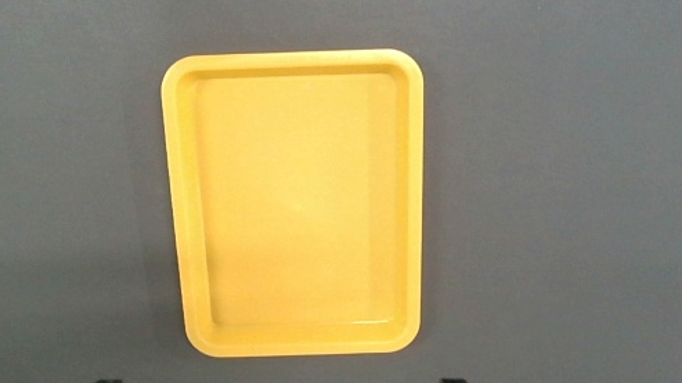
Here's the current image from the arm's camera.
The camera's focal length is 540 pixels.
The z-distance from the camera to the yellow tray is 595 millimeters.
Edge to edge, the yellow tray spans 267 millimeters.
